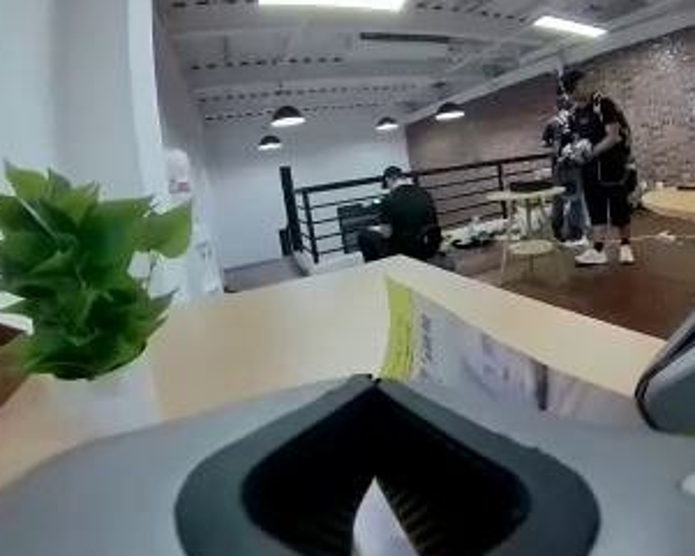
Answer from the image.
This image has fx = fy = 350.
Camera-to-surface at <105, 197> range in feet? Say it as you would aloud.
Answer: Four feet.
Which one's further back, the surface at <617, 370> or the surface at <437, 162>?
Answer: The surface at <437, 162>.
Check whether the surface at <335, 65> lies at a greater depth than the surface at <416, 10>.
Answer: Yep.
the surface at <56, 282> vs the surface at <389, 227>, which is further away
Answer: The surface at <389, 227>.
